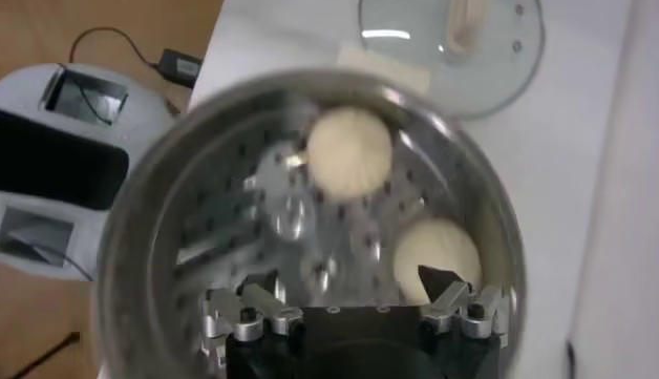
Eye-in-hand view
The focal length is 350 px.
Q1. what is distance of the point at <96, 290> to the camera
Report lengths in inches.
A1. 8.5 inches

Q2. What depth would a depth sensor at the camera report for the point at <276, 46>, in inches?
A2. 18.7 inches

Q3. Camera-to-point at <463, 85> range, in inches?
A3. 19.4 inches

